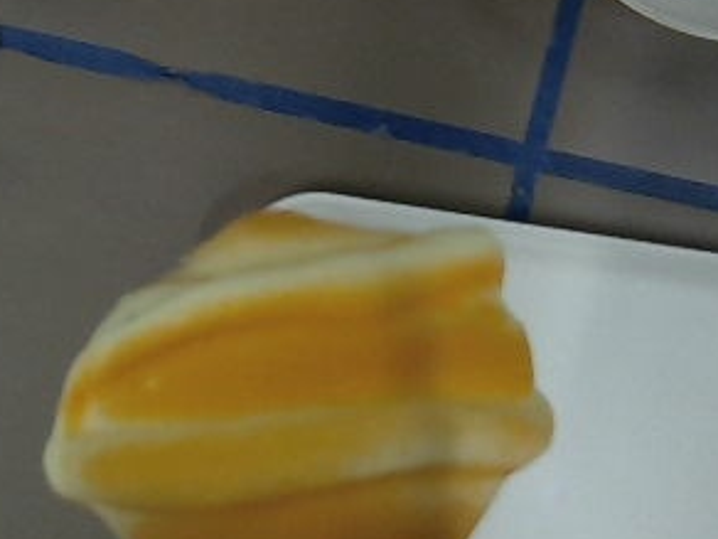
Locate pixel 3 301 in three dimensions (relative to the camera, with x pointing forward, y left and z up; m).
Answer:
(0.429, 0.136, -0.013)

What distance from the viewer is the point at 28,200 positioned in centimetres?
42.3

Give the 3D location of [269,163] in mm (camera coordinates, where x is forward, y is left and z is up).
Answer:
(442, 35, 41)

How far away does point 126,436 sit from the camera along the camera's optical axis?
0.125 meters

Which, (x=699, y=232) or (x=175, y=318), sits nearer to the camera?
(x=175, y=318)

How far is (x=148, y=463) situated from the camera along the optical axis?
0.123 metres

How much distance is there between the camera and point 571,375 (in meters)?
0.486

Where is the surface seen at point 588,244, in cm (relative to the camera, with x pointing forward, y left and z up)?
(47.4, -9.1, 1.0)

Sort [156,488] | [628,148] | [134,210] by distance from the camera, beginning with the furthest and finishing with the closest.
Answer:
[628,148] → [134,210] → [156,488]

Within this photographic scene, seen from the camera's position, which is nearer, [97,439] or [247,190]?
[97,439]

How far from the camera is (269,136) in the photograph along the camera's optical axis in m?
0.439

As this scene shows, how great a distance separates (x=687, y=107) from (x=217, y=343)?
38.7 cm

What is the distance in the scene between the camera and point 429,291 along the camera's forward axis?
12.7cm

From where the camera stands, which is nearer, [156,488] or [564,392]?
[156,488]

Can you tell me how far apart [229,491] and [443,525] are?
23mm

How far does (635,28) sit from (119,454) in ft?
1.254

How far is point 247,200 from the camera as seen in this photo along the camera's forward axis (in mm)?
443

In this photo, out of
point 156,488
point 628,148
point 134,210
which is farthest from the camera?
point 628,148

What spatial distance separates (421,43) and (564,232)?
9.5 centimetres

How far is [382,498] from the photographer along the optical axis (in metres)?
0.121

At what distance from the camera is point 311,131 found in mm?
443
